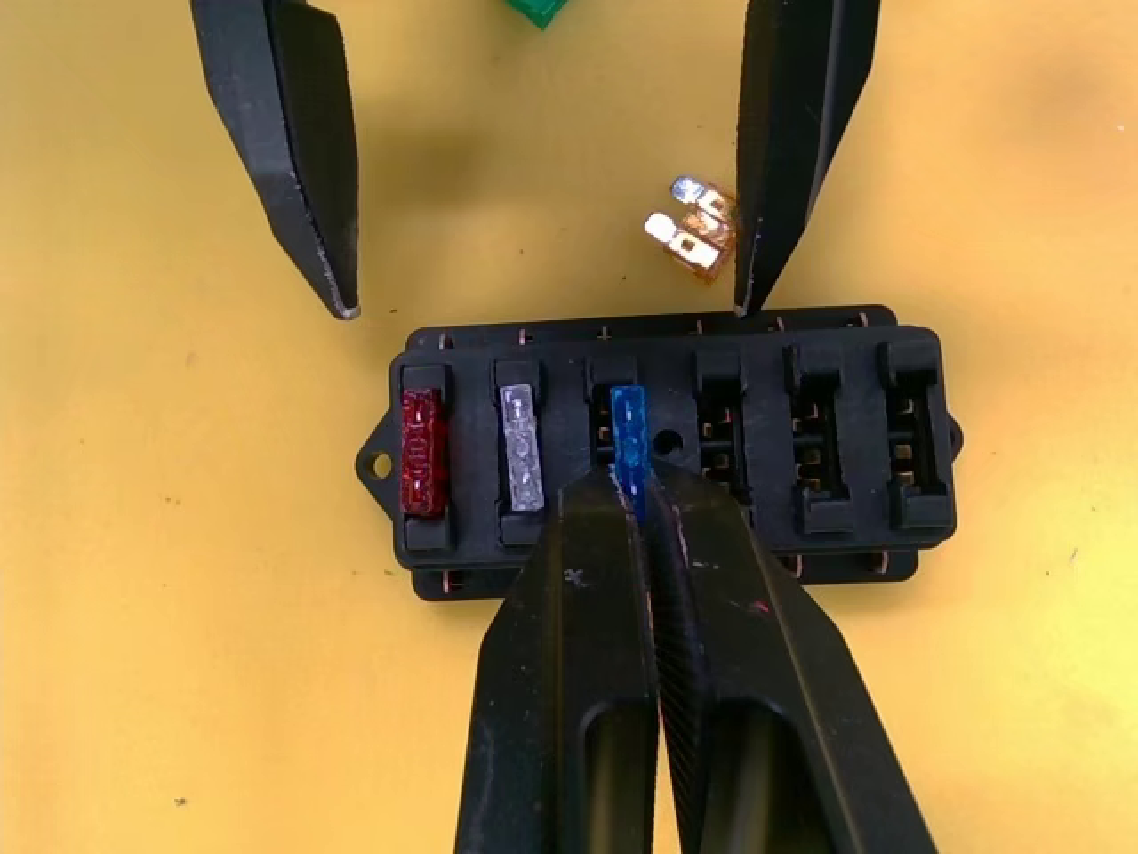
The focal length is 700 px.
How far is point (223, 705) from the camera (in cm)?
12.8
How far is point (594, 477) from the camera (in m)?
0.10
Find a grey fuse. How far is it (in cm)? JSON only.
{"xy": [518, 447], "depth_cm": 10.7}
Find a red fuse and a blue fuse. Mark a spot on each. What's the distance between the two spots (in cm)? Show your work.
Red fuse: at (422, 454), depth ~ 10.6 cm
Blue fuse: at (626, 429), depth ~ 10.2 cm
Gap in the image plane ~ 3.1 cm
Depth gap = 10.6 - 10.2 = 0.4 cm
Straight-line distance = sqrt(gap in the image plane**2 + depth gap**2) = sqrt(3.1**2 + 0.4**2) = 3.1 cm
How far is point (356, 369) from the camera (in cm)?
13.5
